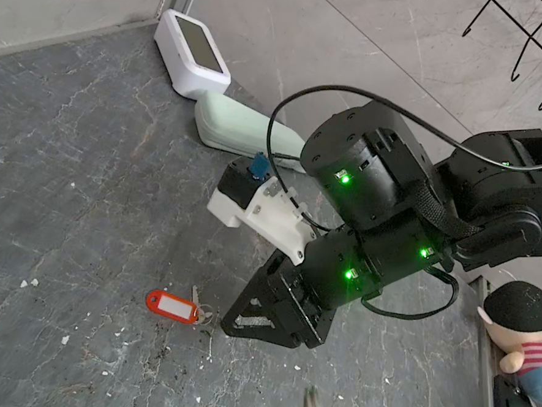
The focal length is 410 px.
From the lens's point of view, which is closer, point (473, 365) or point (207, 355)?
point (207, 355)

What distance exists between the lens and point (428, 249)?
0.28m

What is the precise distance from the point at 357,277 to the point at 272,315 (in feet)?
0.25

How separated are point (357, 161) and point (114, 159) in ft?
1.02

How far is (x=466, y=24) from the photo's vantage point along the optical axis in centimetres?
58.9

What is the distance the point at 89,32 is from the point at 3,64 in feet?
0.47

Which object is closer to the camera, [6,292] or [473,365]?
[6,292]

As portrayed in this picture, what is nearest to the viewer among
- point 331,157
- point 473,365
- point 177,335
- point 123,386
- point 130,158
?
point 331,157

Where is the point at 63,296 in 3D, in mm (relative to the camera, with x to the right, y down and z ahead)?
(-166, 71, 353)

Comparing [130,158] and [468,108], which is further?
[468,108]

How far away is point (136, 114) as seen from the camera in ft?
1.75

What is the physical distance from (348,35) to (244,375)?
1.693 feet

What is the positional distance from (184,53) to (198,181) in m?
0.19

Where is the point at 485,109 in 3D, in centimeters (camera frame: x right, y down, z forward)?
(34.2, -13.9, 62.4)

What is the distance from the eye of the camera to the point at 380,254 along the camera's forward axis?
0.967ft

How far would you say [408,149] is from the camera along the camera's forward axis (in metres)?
0.25

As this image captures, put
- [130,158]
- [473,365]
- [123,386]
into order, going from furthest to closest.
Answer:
[473,365]
[130,158]
[123,386]

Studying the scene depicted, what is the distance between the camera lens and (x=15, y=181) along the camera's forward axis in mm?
396

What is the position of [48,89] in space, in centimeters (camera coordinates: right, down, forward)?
(-24.0, -11.5, 48.6)

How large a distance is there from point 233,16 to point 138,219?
1.433 feet

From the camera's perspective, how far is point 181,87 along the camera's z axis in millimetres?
599

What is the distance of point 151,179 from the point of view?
1.574ft

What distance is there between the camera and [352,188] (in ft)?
0.86
